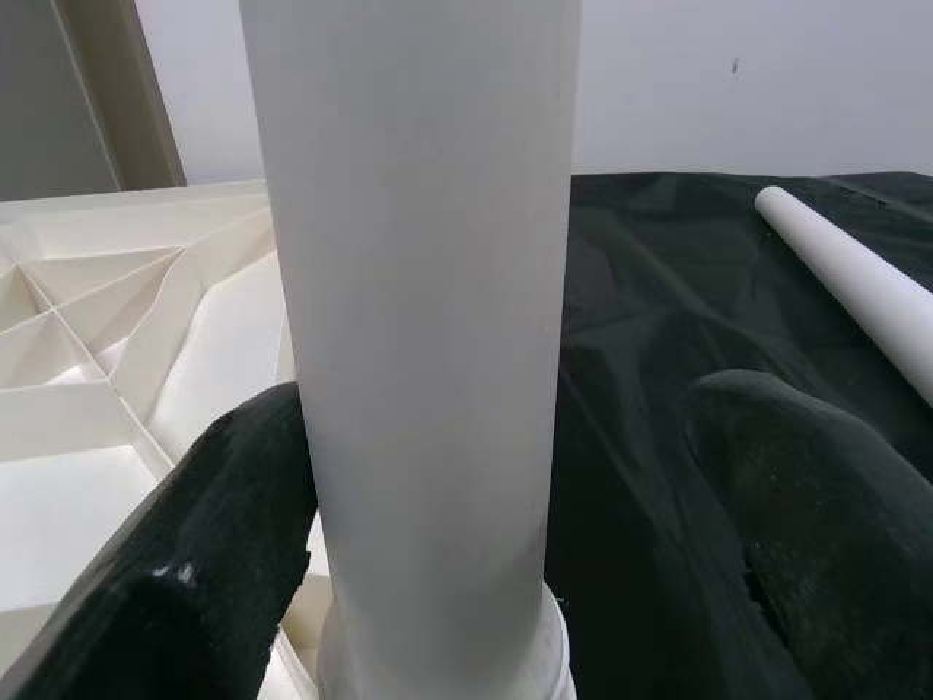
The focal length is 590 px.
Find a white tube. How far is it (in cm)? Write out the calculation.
Location: (885, 302)
Edge pixels: (841, 302), (886, 263)
Size in pixels = √((886 - 841)² + (302 - 263)²) = 60 px
True size ≈ 3.3 cm
Depth = focal length × true size / size in pixels = 590 × 3.3 / 60 = 32.5 cm
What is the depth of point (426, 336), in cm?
6.7
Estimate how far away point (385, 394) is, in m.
0.070
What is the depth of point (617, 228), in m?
0.450
